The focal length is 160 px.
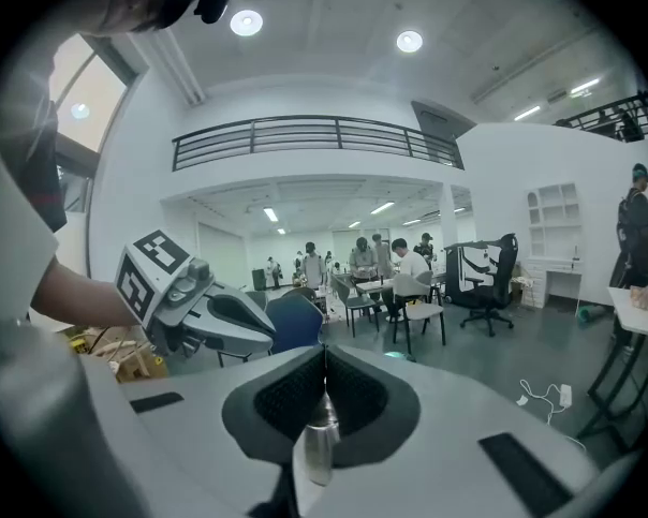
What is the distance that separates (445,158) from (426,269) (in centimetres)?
362.9

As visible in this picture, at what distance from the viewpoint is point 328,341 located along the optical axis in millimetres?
2181

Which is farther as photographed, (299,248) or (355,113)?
(299,248)

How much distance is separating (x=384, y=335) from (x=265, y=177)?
10.060 ft

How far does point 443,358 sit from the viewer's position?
1.32 m

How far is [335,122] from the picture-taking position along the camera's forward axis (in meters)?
2.75

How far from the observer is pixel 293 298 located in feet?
4.15

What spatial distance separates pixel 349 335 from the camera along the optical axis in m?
2.30

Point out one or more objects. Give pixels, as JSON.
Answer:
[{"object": "kettle", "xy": [320, 444]}]

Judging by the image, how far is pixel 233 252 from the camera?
5.40m

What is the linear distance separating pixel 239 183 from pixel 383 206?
13.379ft

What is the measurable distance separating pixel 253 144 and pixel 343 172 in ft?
5.83

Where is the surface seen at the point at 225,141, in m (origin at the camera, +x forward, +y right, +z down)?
(2.456, -1.890, -2.288)

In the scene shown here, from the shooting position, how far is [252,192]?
133.60 inches

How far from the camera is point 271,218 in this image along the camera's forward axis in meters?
4.71

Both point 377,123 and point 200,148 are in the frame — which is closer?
point 200,148

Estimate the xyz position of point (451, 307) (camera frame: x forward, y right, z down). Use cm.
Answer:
(254.2, 242.0, 90.9)

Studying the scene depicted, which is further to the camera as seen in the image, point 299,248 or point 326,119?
point 299,248
